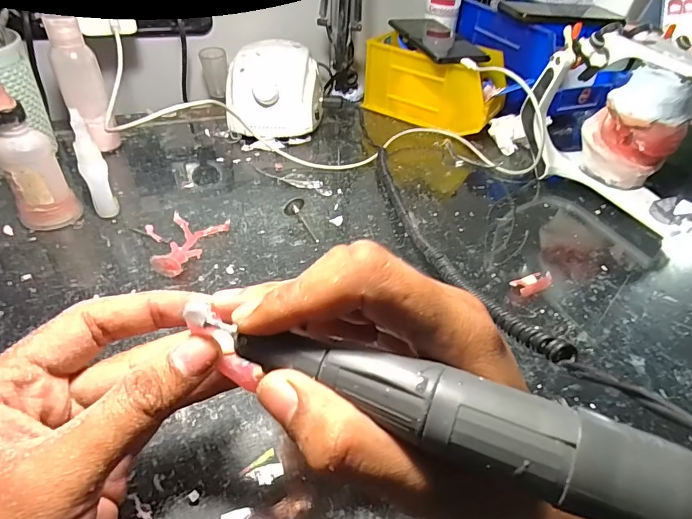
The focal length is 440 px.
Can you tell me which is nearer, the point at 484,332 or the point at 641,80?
the point at 484,332

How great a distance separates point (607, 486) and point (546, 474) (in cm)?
1.5

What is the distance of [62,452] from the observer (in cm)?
14.1

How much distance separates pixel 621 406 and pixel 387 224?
9.19 inches

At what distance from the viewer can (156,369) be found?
0.163m

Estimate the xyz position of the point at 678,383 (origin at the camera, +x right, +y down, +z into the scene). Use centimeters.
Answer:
(22.7, 8.5, 28.3)

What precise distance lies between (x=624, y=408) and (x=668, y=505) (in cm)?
19.5

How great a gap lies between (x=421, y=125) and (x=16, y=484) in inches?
21.32

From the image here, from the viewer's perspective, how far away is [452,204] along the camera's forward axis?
1.434 feet

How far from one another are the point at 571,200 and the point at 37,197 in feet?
1.638

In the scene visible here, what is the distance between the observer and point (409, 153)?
0.515 metres

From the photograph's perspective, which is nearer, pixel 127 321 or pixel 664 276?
pixel 127 321

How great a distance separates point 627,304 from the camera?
34.1cm

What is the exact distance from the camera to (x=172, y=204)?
411mm

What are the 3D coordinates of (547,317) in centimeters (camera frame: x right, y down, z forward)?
(15.6, 4.4, 32.6)

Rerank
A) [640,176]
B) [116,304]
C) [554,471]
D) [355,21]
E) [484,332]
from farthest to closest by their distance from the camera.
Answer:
1. [355,21]
2. [640,176]
3. [116,304]
4. [484,332]
5. [554,471]

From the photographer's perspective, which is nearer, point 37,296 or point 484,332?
point 484,332

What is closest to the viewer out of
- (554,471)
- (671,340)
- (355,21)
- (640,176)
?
(554,471)

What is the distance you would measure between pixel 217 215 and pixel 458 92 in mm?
321

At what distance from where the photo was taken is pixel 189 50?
0.556 metres

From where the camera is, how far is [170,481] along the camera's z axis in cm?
22.9

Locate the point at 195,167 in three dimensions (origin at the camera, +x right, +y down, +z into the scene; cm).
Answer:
(-15.4, -9.6, 46.5)

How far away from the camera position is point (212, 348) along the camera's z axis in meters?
0.170
